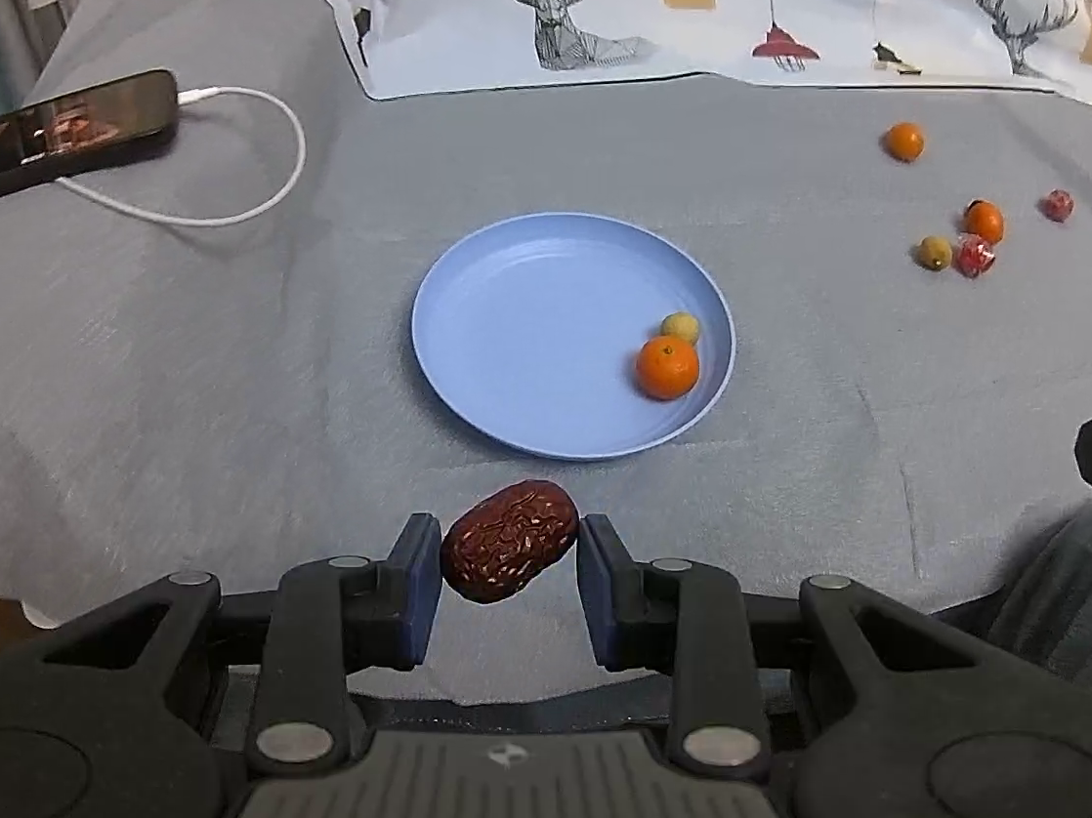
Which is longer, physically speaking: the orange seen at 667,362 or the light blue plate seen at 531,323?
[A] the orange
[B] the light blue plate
[B] the light blue plate

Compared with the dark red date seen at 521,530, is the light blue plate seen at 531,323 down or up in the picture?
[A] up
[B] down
[A] up

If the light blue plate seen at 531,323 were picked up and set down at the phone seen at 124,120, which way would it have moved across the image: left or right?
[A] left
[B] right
[A] left

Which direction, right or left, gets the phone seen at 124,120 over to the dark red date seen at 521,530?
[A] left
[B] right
[B] right

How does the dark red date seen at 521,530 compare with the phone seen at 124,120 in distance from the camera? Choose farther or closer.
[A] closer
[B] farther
[A] closer

